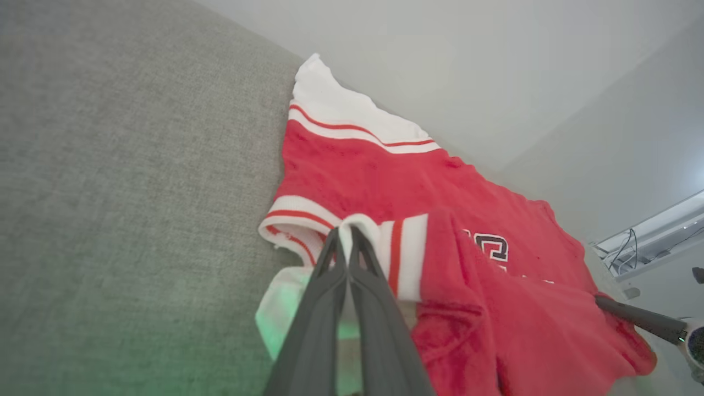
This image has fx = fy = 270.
viewer distance to the garment at x=385, y=186 (cm) = 18.0
real distance the pale wall at x=440, y=55 to the garment at x=385, y=186 (cm) = 43.2
sensor-to-spot at pixel x=405, y=34 distance (cm) = 46.5
Euclidean the spot at pixel x=405, y=34–the spot at pixel x=57, y=382 (cm) = 54.1
viewer distance to the pale wall at x=440, y=55 (cm) = 50.2
real distance the spot at pixel x=272, y=248 to the spot at pixel x=428, y=34 (cm) = 49.1
